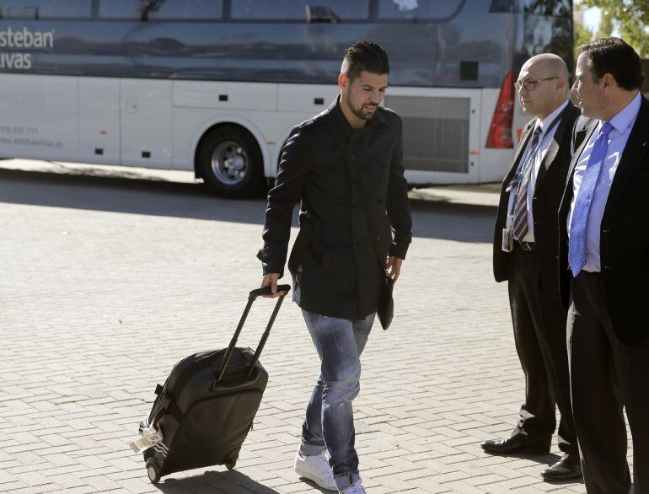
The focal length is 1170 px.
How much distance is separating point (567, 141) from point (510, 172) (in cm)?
34

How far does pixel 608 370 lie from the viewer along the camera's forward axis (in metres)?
4.34

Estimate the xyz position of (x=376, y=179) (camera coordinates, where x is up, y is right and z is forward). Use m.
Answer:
(0.27, 0.20, 4.59)

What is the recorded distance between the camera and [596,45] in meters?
4.14

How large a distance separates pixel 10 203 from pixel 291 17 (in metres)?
4.61

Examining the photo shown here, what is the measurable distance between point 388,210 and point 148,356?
2.65m

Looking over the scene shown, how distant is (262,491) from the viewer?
15.5ft

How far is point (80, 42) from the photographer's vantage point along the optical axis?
704 inches

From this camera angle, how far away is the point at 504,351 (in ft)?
25.0

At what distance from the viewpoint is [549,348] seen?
521 centimetres

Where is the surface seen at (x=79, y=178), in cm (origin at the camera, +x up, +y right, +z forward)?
(114, -408, 1948)

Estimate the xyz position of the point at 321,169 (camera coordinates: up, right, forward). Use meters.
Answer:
(0.30, -0.01, 4.52)

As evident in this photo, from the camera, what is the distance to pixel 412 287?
32.6 feet

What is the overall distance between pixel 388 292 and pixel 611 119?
112cm

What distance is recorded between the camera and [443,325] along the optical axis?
8336mm

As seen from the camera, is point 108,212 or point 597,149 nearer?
point 597,149

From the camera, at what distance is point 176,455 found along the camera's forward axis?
469 cm

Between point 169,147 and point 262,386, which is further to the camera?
point 169,147

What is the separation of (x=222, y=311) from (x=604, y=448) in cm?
462

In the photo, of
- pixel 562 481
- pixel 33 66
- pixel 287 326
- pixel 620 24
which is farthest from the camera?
pixel 620 24

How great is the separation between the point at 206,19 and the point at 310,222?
504 inches

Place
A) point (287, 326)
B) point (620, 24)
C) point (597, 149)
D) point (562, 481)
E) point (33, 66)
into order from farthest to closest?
1. point (620, 24)
2. point (33, 66)
3. point (287, 326)
4. point (562, 481)
5. point (597, 149)
